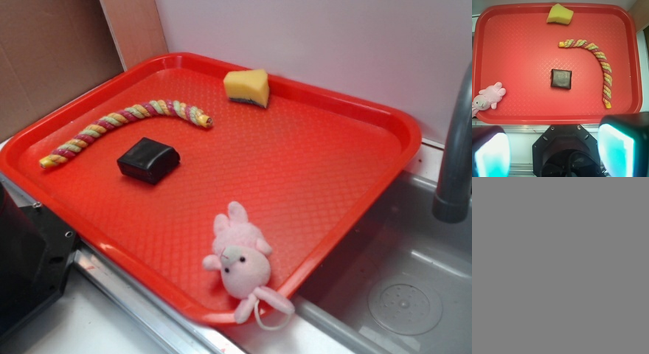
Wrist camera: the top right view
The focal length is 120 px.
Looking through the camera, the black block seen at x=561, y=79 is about 0.271 m away.
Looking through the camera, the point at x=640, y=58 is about 0.318 m away.
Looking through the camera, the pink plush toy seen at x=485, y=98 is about 0.251 m away.
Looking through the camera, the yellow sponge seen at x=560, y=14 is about 0.292 m away.
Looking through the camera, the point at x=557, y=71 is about 0.271 m away.
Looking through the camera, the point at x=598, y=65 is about 0.304 m away.
